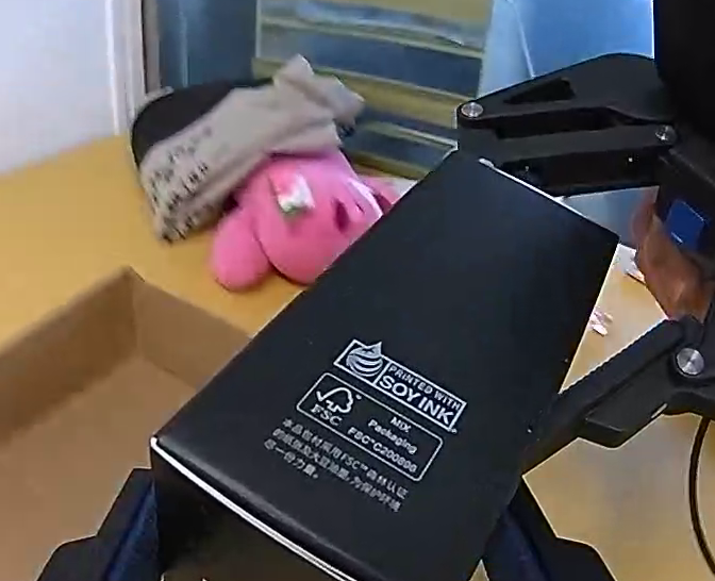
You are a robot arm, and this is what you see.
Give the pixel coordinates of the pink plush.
(291,236)
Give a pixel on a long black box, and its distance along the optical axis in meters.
(386,428), 0.098 metres
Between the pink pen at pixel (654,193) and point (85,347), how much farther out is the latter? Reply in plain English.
I don't see a pink pen.
